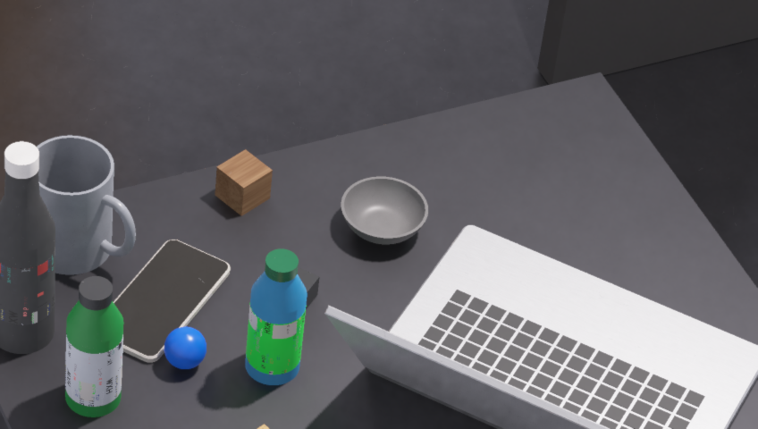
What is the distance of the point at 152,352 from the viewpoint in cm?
256.8

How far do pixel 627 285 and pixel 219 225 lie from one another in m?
0.407

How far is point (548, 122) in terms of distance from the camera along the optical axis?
2.859 m

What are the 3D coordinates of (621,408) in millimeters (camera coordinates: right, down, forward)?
(228, 182, 2564)

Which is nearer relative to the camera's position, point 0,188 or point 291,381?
point 291,381

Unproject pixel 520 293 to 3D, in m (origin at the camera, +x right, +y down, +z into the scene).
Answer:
(0.138, 0.077, 2.661)

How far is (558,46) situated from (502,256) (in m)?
1.241

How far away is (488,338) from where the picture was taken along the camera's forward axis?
261.5cm

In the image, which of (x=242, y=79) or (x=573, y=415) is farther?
(x=242, y=79)

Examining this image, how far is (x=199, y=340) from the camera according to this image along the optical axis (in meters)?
2.549

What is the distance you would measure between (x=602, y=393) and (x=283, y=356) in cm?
30.4

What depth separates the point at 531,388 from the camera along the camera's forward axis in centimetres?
257.3

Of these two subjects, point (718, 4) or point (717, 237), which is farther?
point (718, 4)

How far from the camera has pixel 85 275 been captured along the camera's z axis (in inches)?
104.04

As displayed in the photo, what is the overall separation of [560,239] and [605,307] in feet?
0.362

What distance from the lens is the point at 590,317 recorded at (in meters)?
2.646

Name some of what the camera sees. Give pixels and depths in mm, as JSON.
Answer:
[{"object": "laptop", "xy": [551, 347], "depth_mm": 2614}, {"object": "bottle", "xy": [25, 256], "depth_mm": 2472}]

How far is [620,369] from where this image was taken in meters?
2.600
